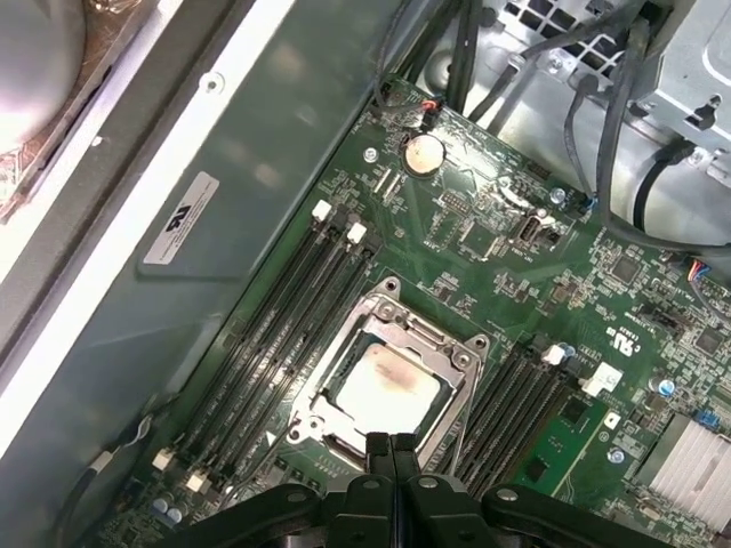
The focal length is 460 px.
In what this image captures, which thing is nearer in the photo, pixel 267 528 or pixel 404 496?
pixel 267 528

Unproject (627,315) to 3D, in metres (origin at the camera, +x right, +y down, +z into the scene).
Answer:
(0.140, 0.019, 0.238)

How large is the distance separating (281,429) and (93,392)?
0.366ft

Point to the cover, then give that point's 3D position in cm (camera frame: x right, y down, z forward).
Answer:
(456, 371), at (4.8, 4.7, 23.1)

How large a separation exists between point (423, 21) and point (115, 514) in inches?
12.32

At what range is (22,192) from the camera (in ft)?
0.857

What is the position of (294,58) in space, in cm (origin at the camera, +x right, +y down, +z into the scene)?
(-2.0, -6.5, 13.2)

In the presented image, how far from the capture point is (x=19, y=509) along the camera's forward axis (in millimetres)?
148

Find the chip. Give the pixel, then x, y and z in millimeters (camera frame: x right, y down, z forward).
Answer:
[386,388], at (12, 56, 231)

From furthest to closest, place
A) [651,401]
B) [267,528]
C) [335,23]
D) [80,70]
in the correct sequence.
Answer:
[80,70], [651,401], [335,23], [267,528]

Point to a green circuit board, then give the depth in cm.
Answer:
(480, 263), 23.9 cm

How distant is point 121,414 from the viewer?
190mm

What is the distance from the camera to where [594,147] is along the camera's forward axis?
25.2 centimetres

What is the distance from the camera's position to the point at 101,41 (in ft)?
0.849

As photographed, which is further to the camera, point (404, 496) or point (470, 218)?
point (470, 218)

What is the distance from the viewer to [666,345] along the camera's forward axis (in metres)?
0.238

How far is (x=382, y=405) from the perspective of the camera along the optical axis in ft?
0.758

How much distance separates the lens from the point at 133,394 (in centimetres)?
18.7

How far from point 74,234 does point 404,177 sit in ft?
0.576

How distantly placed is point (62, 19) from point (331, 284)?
206 millimetres
